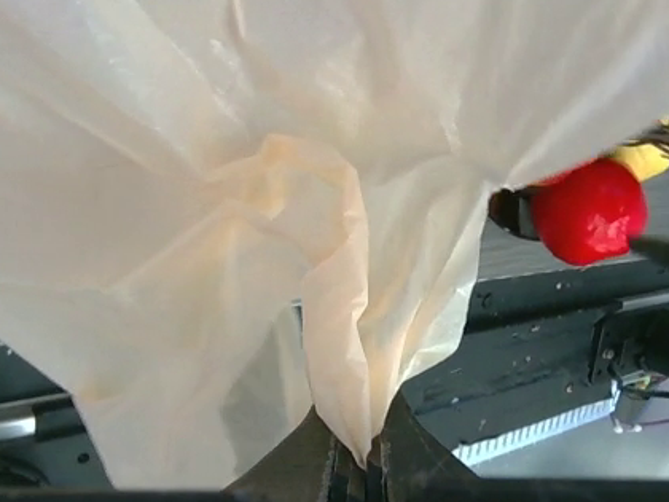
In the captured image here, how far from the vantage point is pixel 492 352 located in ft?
1.678

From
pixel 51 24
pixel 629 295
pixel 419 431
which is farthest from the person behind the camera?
pixel 629 295

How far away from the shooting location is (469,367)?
49.9 centimetres

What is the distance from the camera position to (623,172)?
41.1 cm

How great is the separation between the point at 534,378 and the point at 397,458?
0.499 metres

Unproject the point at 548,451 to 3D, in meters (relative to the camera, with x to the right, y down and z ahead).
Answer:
(0.214, 0.200, 0.597)

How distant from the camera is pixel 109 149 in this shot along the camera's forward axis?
24.0 centimetres

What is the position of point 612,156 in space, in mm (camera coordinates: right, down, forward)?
(191, -65, 422)

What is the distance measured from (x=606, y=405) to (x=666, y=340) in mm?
94

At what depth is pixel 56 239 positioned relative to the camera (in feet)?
0.831

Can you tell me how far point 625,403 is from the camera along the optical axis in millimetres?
648

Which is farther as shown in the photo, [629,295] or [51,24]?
[629,295]

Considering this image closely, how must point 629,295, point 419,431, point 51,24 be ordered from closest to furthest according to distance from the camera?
point 419,431 < point 51,24 < point 629,295

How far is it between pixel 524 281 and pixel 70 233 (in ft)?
1.271

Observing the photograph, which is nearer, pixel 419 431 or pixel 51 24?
pixel 419 431

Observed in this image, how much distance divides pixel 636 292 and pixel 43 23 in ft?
1.940

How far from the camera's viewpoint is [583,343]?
0.580 metres

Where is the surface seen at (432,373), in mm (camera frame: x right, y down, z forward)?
(77, 96, 479)

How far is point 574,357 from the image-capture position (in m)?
0.577

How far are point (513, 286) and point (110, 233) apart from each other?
370mm

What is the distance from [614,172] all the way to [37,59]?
340mm

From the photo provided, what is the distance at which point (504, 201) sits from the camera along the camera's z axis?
0.442m
